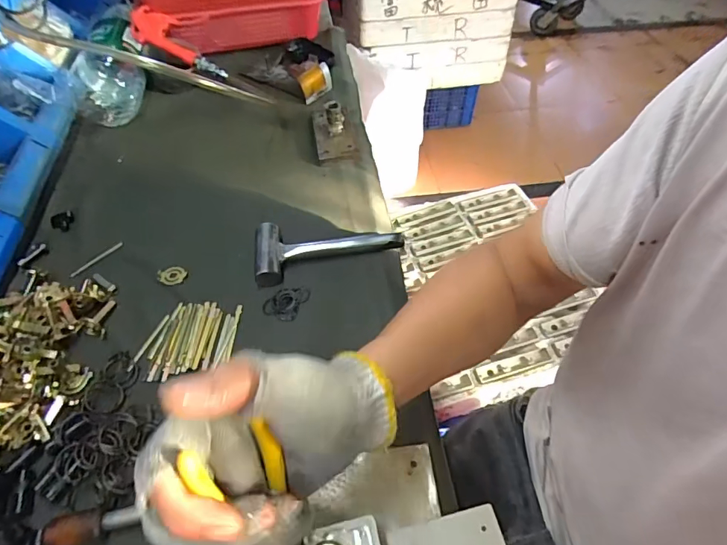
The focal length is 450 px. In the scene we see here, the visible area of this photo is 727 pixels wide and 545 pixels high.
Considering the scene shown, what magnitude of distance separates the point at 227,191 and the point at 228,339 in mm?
245

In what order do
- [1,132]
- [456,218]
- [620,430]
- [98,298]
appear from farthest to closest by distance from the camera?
[456,218] > [1,132] > [98,298] > [620,430]

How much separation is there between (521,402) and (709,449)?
29.2 centimetres

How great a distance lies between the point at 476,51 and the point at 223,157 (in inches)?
51.44

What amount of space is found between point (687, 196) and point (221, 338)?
1.378ft

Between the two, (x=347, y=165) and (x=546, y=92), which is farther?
(x=546, y=92)

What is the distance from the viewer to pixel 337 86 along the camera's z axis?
78.6 cm

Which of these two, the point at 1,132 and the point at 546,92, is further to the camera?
the point at 546,92

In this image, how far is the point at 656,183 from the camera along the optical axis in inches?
10.29

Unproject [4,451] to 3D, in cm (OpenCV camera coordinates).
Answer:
(-32.7, 16.1, 42.0)

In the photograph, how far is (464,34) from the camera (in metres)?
1.532

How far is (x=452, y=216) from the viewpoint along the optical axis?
1.121 metres

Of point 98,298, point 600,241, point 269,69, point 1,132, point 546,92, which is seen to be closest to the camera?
point 600,241

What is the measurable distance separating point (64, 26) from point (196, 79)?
1.295 ft

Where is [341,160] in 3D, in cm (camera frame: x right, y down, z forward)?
(-3.1, -16.4, 64.3)

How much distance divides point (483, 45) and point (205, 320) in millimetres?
1522

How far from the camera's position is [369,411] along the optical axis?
0.838 feet

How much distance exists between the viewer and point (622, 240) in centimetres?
29.7

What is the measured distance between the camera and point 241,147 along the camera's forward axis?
0.649m

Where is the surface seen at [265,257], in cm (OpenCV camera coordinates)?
(-11.3, -1.9, 51.9)

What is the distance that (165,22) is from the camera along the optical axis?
741 mm

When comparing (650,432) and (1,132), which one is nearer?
(650,432)

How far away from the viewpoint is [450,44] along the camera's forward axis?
154.8 cm
